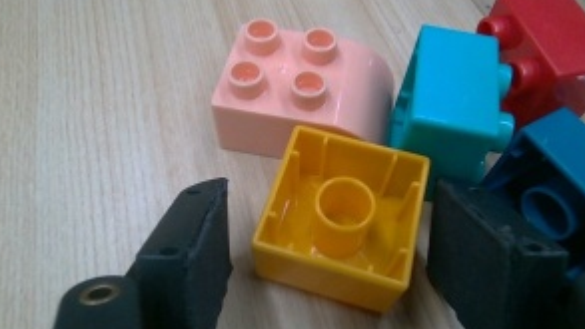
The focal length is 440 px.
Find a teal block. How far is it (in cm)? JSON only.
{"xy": [452, 106], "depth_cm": 9.5}
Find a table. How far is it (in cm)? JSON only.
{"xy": [90, 120], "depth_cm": 13.1}
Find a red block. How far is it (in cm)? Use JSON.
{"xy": [558, 46], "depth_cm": 10.5}
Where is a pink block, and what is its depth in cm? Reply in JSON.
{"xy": [296, 90], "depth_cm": 10.7}
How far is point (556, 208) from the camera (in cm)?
9.8
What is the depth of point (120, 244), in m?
0.111
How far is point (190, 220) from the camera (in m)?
0.076
